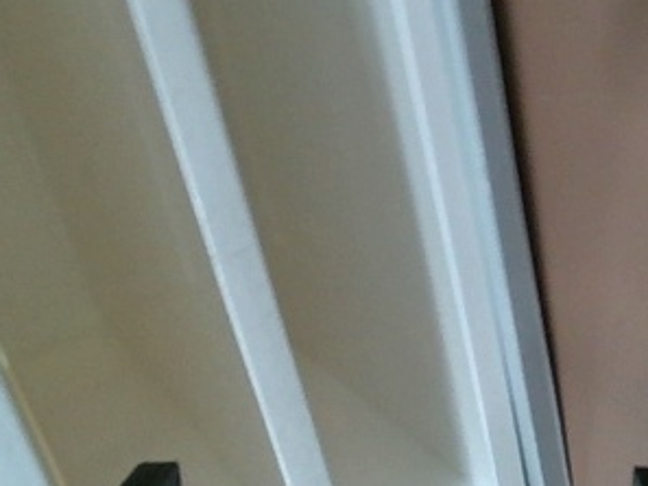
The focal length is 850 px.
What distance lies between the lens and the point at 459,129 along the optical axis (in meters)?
0.242

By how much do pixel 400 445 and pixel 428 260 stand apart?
0.308 ft

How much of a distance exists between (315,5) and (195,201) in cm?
9.4

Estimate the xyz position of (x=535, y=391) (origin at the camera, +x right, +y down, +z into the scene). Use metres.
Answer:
(0.069, 0.049, 0.273)

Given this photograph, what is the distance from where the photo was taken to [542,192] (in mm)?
249

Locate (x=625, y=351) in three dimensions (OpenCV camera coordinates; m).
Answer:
(0.088, 0.032, 0.240)

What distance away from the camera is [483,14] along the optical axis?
23.0cm

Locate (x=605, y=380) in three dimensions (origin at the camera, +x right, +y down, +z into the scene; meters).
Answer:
(0.087, 0.043, 0.254)

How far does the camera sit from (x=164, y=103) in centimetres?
20.0

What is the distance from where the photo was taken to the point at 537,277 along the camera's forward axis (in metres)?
0.266

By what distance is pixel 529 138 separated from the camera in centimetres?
24.5

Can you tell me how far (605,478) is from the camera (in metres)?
0.271

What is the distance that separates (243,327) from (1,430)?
0.192 ft

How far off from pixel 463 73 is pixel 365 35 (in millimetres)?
37

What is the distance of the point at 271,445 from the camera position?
0.793 ft

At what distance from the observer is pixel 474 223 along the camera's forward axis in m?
0.253

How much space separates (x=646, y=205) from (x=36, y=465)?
0.158 m

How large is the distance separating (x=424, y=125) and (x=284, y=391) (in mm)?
84
